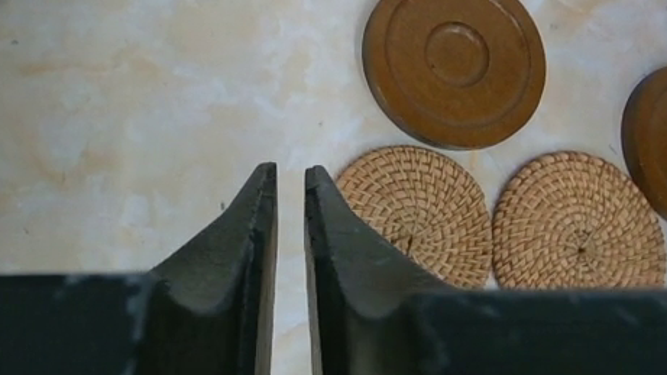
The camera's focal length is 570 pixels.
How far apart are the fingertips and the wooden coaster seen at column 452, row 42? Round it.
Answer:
0.21 meters
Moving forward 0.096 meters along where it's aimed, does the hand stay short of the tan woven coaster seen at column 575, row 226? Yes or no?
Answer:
No
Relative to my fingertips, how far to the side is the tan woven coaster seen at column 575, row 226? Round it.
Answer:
0.16 meters to the right
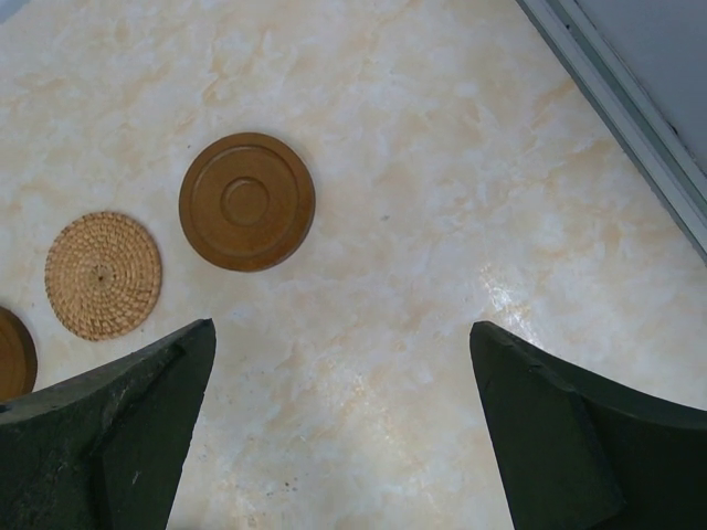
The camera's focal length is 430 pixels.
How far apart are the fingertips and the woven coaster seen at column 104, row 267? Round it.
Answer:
0.29 meters
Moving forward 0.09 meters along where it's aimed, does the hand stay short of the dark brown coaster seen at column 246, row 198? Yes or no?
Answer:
Yes
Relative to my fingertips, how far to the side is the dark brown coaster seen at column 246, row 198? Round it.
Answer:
0.08 meters to the left
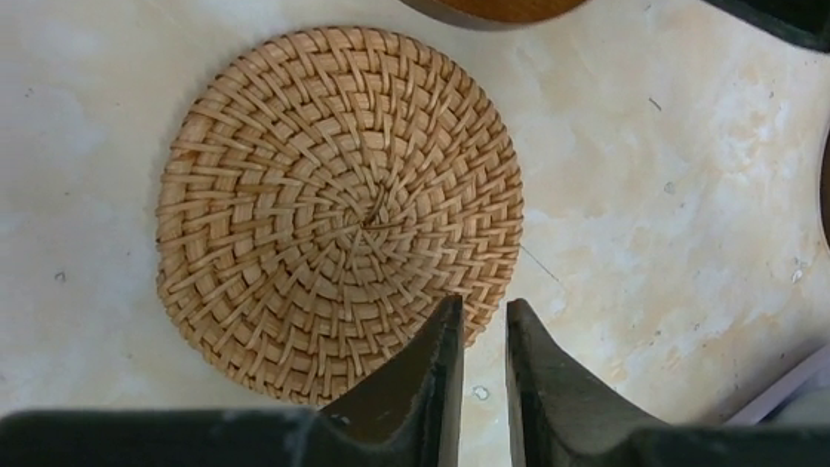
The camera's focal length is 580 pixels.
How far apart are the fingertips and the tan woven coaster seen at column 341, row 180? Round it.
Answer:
0.05 meters
